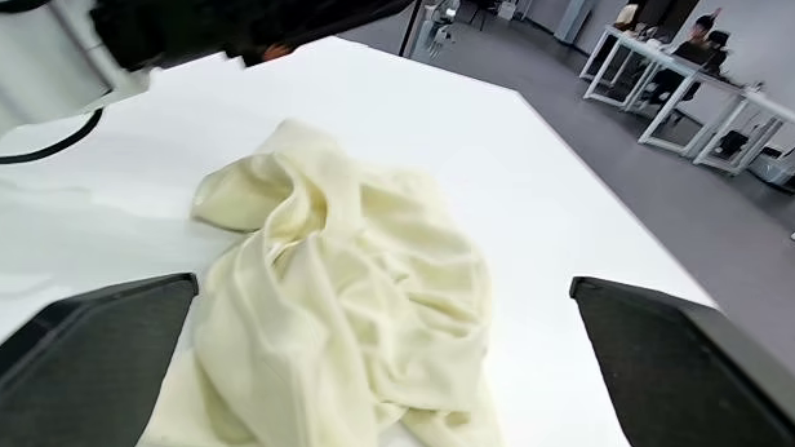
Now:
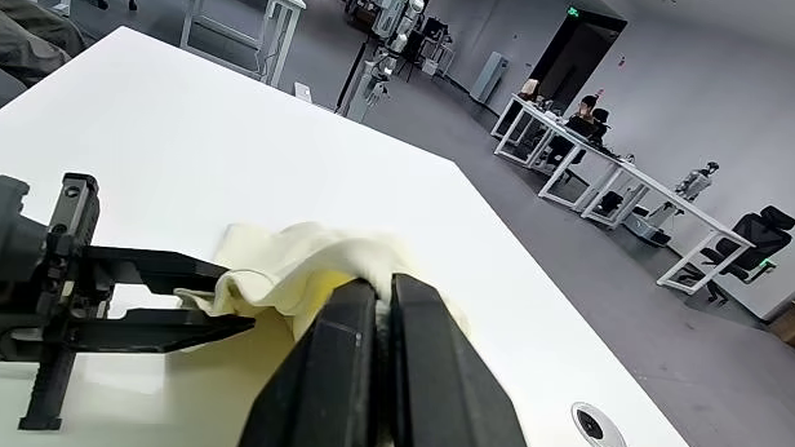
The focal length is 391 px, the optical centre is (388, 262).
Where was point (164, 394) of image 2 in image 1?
hidden
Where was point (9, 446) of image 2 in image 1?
out of view
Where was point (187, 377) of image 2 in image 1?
hidden
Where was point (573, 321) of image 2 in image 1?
[671, 274]
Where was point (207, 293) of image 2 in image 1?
moved
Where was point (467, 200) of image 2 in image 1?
[529, 132]
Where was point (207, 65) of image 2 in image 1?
hidden
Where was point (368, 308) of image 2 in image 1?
on the gripper
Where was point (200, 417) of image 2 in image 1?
hidden
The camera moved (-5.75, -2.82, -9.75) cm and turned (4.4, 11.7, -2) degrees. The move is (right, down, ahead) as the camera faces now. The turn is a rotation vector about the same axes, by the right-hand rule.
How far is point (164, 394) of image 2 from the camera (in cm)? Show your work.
In image 1: hidden, so can't triangulate
Estimated depth: about 23.0 cm
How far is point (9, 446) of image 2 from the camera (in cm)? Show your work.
In image 1: out of view, so can't triangulate
Estimated depth: about 17.7 cm
